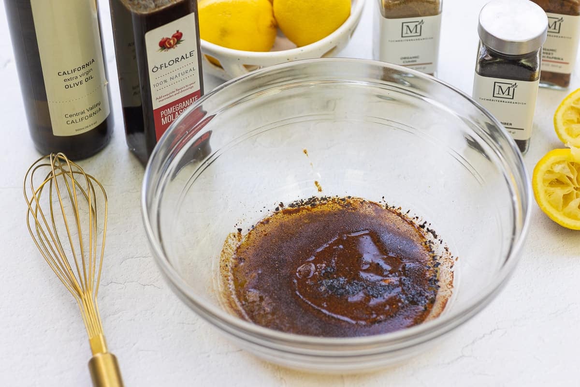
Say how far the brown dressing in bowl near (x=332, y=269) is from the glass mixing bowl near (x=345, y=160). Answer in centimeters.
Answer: roughly 10.7 centimeters
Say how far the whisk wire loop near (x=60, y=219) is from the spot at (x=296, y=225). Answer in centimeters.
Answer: roughly 14.9 centimeters
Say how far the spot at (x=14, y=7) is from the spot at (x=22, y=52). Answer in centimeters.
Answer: roughly 3.0 centimeters
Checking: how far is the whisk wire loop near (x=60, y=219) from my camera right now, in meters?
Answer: roughly 0.723 meters
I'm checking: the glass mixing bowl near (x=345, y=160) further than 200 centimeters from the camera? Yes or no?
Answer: no
